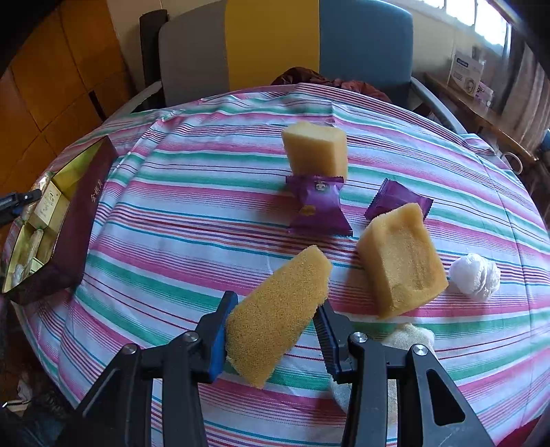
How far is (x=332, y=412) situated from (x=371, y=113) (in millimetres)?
418

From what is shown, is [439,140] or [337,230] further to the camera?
[439,140]

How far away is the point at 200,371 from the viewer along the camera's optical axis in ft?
0.198

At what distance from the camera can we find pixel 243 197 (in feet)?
0.717

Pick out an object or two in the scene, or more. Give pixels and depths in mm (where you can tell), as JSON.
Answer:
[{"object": "yellow sponge wedge", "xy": [278, 330], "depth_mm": 89}, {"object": "chair", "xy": [272, 41]}, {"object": "white wrapped ball", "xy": [476, 277]}, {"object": "cream cloth", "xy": [409, 337], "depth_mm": 103}, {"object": "striped tablecloth", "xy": [193, 213], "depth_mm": 211}]

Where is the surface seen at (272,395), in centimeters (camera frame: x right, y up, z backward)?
(-0.1, -11.1, -12.2)

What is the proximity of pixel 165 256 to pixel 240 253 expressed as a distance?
7.6 centimetres

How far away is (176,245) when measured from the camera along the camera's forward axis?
0.629ft

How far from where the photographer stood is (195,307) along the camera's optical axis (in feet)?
0.525

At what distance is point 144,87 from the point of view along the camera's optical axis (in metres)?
0.965

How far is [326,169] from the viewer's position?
0.636 ft

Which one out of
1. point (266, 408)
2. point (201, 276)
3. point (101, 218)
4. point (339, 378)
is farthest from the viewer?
point (101, 218)

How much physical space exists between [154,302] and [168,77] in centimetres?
108.0

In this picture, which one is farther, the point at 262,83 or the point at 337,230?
the point at 262,83

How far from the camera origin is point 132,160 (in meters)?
0.279

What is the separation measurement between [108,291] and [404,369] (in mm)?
246

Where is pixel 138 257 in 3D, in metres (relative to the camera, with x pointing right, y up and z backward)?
(-0.141, -0.017, -0.186)

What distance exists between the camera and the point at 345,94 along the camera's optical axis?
319 mm
